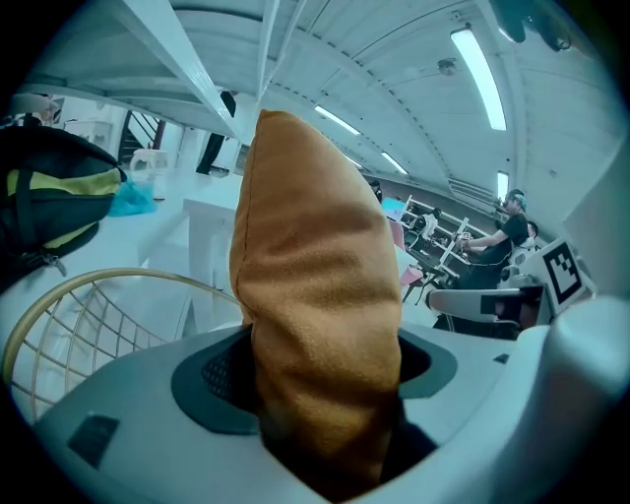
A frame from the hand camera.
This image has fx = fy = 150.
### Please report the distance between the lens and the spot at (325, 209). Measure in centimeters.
9.9 centimeters.

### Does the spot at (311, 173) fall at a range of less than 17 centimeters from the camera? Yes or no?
Yes

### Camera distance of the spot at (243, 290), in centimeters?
9.2 centimeters, roughly.

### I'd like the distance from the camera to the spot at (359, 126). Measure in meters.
Maybe 3.193 meters.

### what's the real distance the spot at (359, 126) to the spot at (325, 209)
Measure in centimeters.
It comes to 462.3 centimeters.

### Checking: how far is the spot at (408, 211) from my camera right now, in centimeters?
The spot at (408, 211) sits about 434.2 centimeters away.

